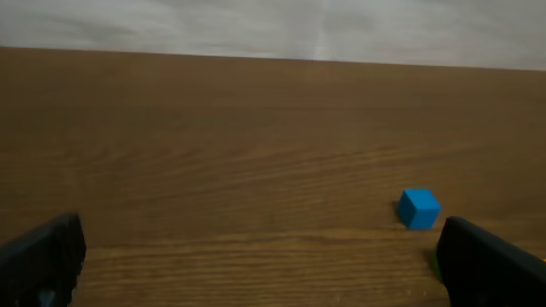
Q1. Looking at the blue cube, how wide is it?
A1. 3.8 cm.

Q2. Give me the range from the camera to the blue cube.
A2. 33.7 cm.

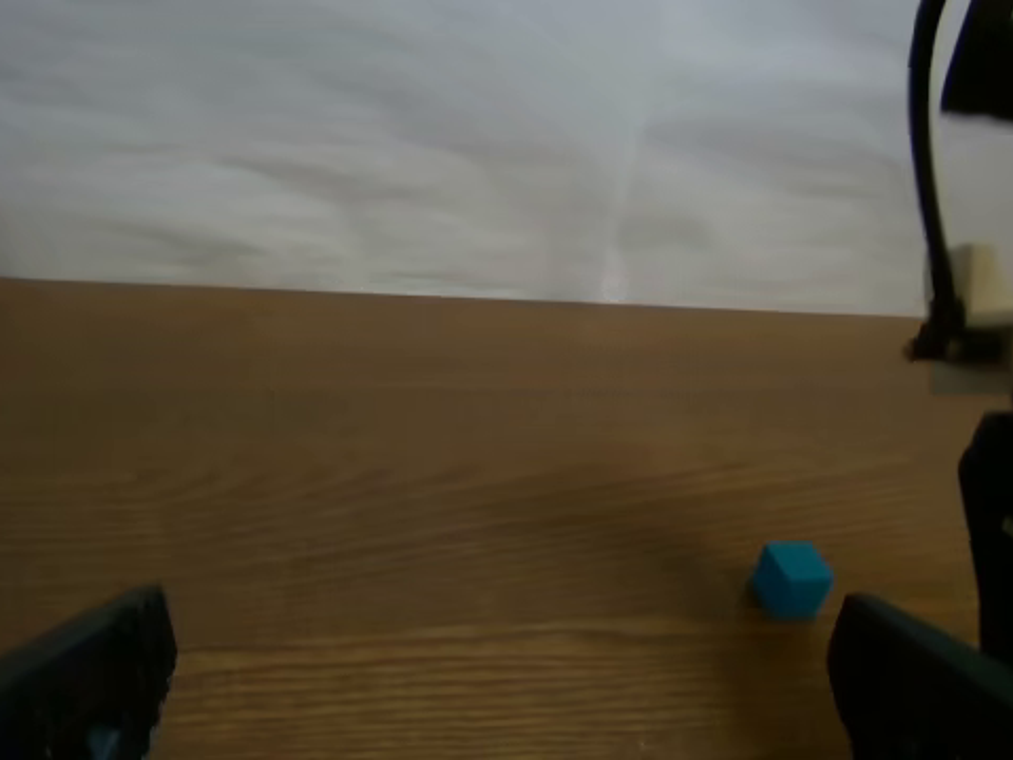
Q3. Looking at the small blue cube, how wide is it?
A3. 3.9 cm.

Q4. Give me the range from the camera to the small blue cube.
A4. 33.7 cm.

